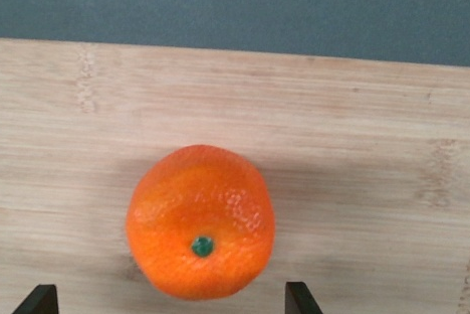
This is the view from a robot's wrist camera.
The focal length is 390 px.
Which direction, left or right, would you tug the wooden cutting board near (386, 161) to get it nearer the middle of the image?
left

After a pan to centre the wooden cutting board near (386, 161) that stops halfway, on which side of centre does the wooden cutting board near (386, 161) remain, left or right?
right

